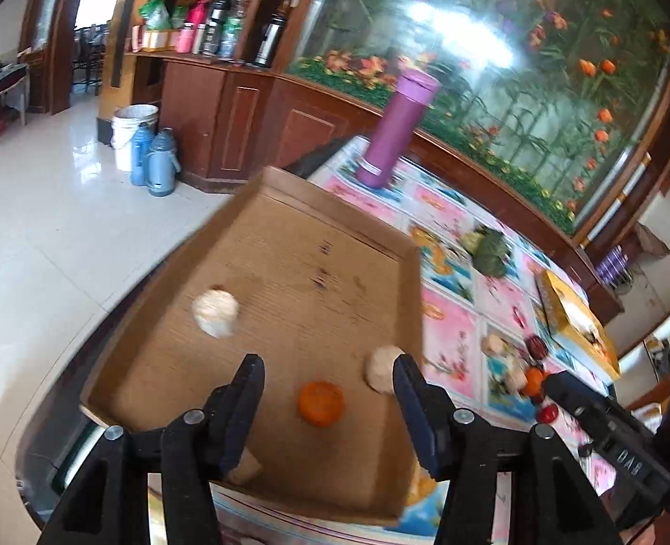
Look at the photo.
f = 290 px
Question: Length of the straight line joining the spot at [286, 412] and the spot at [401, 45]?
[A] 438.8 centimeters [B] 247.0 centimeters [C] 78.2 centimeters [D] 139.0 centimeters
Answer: D

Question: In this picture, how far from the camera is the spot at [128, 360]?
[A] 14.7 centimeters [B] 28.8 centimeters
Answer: A

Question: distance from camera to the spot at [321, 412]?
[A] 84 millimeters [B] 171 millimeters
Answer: B

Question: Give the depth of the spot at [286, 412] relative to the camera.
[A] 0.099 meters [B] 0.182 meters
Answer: B

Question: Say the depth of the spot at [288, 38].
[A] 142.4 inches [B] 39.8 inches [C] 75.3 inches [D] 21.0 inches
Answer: B

